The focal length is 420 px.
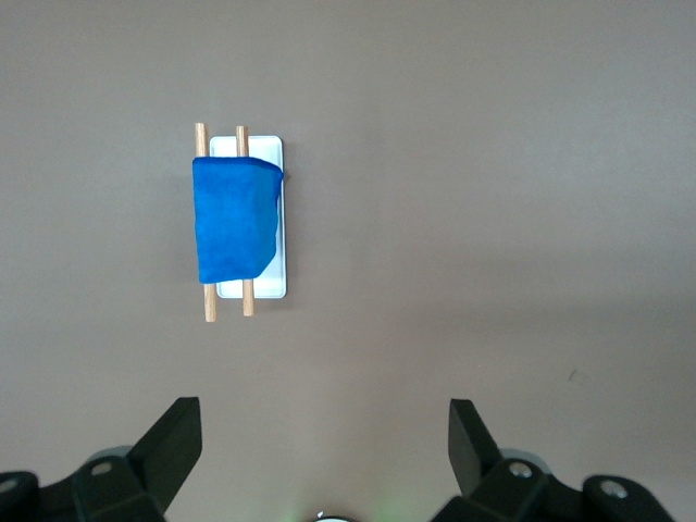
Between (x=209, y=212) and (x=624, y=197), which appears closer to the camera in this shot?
(x=209, y=212)

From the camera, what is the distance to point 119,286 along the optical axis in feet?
2.168

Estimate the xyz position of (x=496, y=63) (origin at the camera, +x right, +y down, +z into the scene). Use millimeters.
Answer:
(206, -287, 595)

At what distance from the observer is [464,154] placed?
614 millimetres

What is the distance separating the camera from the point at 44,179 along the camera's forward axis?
640 millimetres

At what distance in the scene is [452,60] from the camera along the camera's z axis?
0.596 m

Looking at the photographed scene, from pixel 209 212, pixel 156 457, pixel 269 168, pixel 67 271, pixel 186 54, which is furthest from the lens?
pixel 67 271

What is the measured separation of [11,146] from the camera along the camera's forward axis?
0.634 metres

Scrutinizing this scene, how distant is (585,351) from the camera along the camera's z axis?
64.9 centimetres

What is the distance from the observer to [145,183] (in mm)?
637

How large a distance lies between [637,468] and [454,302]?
1.335 ft

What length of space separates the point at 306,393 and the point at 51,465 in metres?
0.457

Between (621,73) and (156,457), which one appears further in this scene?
(621,73)

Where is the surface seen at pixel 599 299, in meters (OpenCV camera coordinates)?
(0.378, 0.052, 0.637)

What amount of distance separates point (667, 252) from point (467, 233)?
0.300m

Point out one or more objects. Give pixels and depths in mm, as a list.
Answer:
- towel (234, 216): 518 mm

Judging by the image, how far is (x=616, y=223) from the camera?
0.620 m

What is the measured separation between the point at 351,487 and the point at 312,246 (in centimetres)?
40.6
